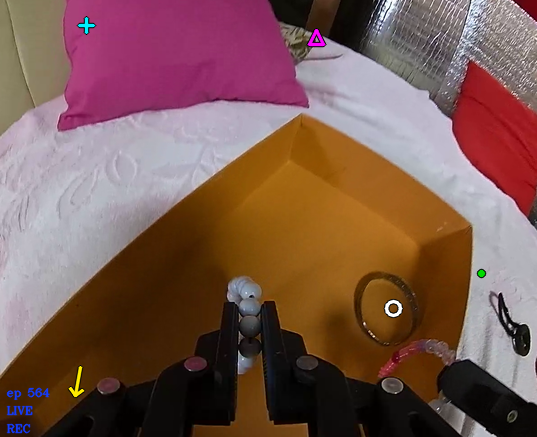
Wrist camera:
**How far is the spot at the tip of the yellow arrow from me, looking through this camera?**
117 mm.

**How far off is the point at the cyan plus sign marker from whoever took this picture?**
235 mm.

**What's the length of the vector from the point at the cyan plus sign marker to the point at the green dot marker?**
606 mm.

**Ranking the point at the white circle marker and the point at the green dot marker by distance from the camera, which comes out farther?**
The point at the green dot marker.

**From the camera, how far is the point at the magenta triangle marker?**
593 mm.

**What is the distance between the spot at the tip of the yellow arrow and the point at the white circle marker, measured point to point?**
248 mm.

